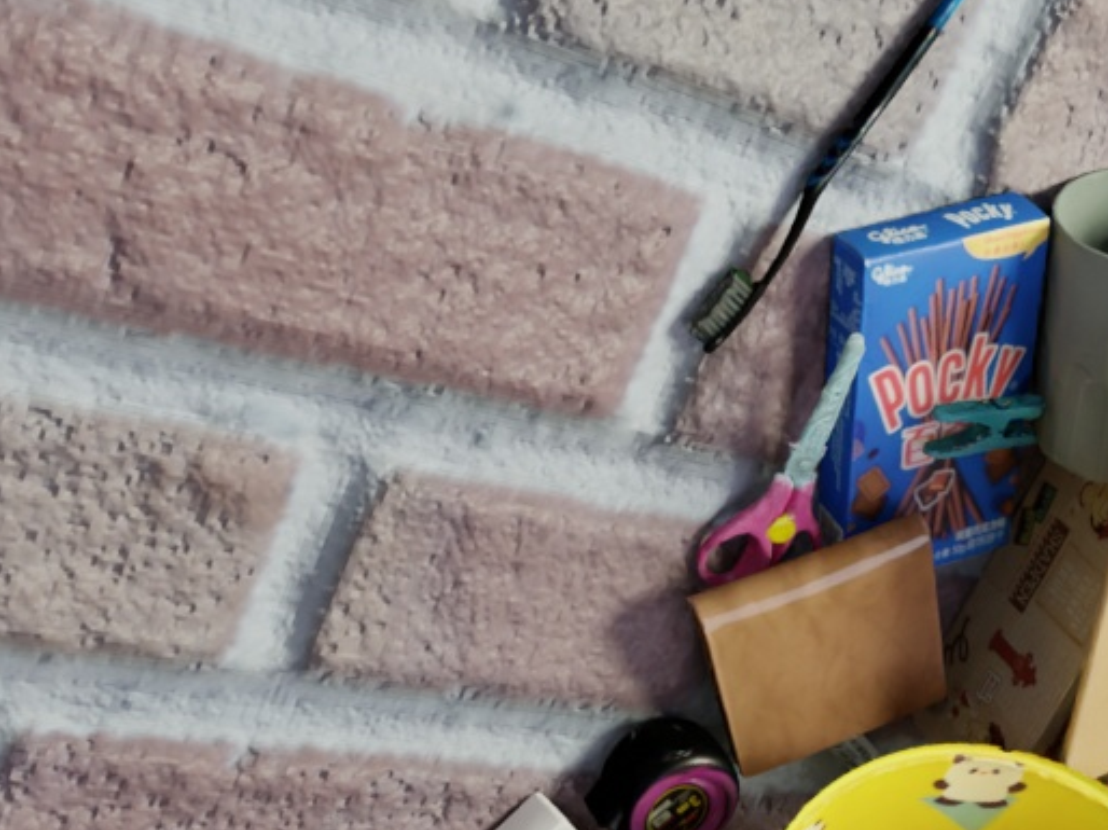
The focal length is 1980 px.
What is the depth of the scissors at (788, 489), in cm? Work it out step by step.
Opposite edges: (864, 339), (694, 574)
Physical size across the line of sight ≈ 11.4 cm
Size in pixels = √((864 − 694)² + (574 − 339)²) = 290 px
Distance = focal length × physical size / size in pixels = 1980 × 11.4 / 290 = 77.8 cm
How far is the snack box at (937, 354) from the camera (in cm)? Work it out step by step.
Opposite edges: (972, 198), (941, 566)
Physical size across the line of sight ≈ 14.9 cm
Size in pixels = √((972 − 941)² + (566 − 198)²) = 369 px
Distance = focal length × physical size / size in pixels = 1980 × 14.9 / 369 = 80.0 cm
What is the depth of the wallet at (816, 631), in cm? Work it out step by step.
Opposite edges: (715, 688), (938, 606)
Physical size across the line of sight ≈ 10.0 cm
Size in pixels = √((938 − 715)² + (688 − 606)²) = 238 px
Distance = focal length × physical size / size in pixels = 1980 × 10.0 / 238 = 83.2 cm
